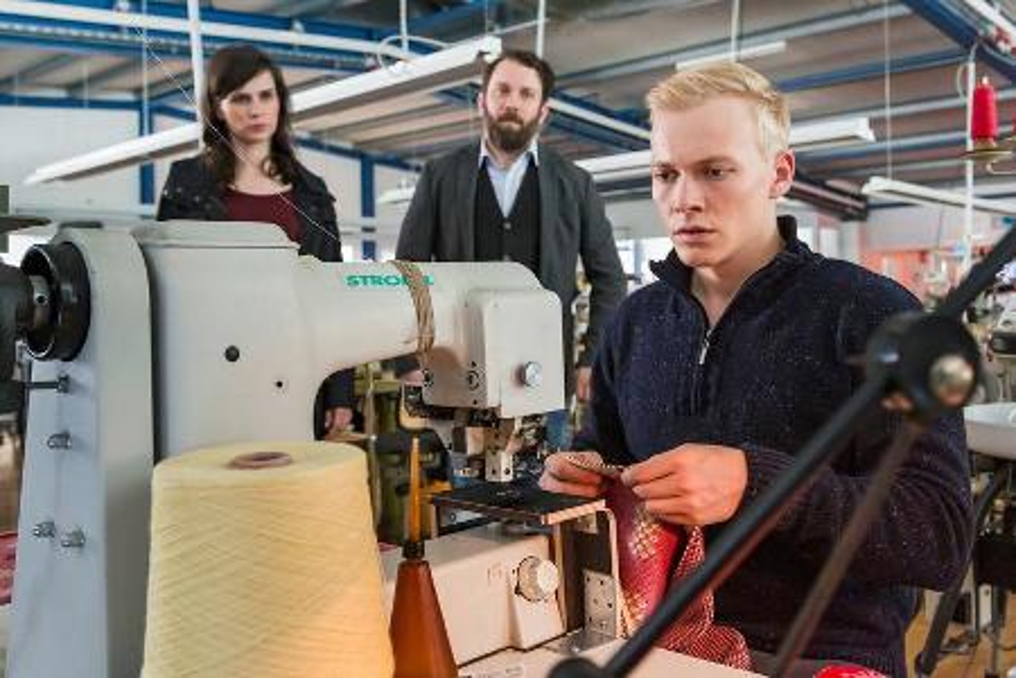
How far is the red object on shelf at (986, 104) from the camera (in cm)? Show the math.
Endpoints: (984, 76), (984, 140)
True span ~ 16.9 cm
Span in the image = 140 - 76 = 64 px
Focal length ~ 980 px
Distance = focal length * true span / span in the image = 980 * 16.9 / 64 = 258.8 cm
